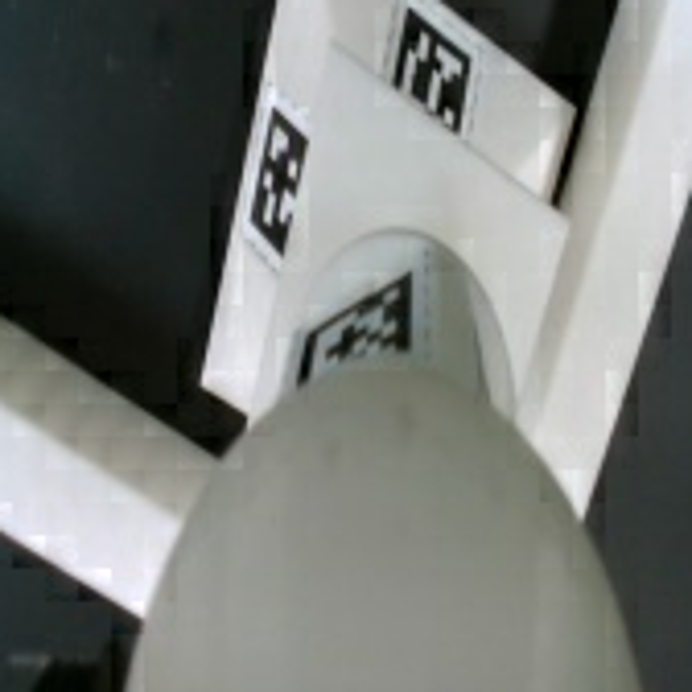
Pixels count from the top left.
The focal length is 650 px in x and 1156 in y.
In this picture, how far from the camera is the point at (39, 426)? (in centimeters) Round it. The distance from the camera to the point at (39, 426) is 18 cm.
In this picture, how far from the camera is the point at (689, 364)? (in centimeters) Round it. The distance from the camera to the point at (689, 364) is 21 cm.
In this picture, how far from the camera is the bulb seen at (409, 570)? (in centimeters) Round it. The distance from the camera to the bulb seen at (409, 570) is 7 cm.
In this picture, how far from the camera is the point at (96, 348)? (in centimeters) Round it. The distance from the camera to the point at (96, 348) is 21 cm.
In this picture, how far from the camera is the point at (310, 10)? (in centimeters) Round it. The distance from the camera to the point at (310, 10) is 18 cm.
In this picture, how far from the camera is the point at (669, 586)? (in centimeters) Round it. The distance from the camera to the point at (669, 586) is 22 cm.
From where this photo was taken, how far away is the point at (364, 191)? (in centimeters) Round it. The scene depth at the point at (364, 191) is 14 cm.
